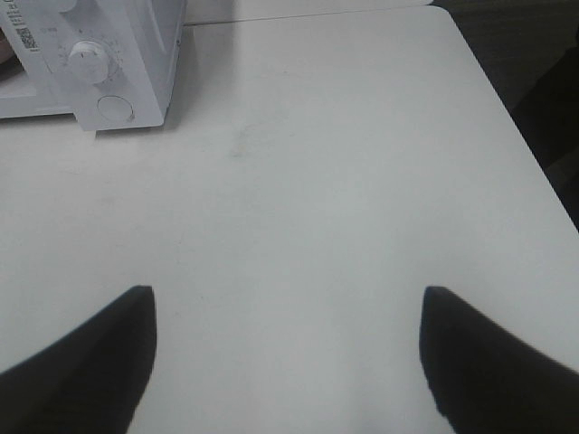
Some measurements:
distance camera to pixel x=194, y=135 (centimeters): 53.0
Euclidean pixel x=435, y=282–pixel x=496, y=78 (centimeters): 161.8
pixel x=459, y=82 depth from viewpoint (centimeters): 57.4
